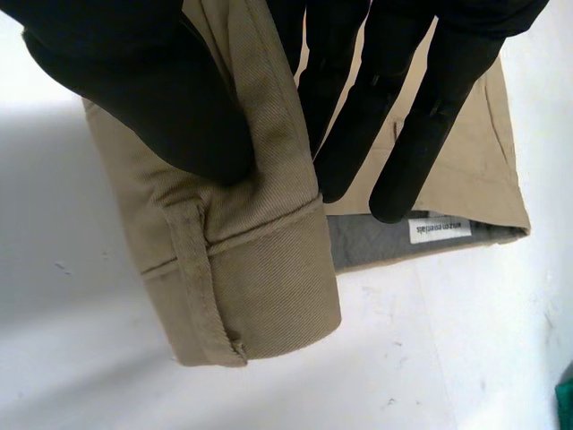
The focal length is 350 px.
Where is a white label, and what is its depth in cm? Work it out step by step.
Pixel: (439, 228)
Opposite edges: (438, 217), (441, 240)
Size in the image = sqrt((441 - 438)^2 + (240 - 217)^2) = 23 px
Actual size ≈ 1.7 cm
Distance = focal length * actual size / size in the image = 350 * 1.7 / 23 = 25.9 cm
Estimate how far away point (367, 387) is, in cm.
21.1
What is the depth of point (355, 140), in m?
0.13
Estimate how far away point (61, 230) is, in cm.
14.6
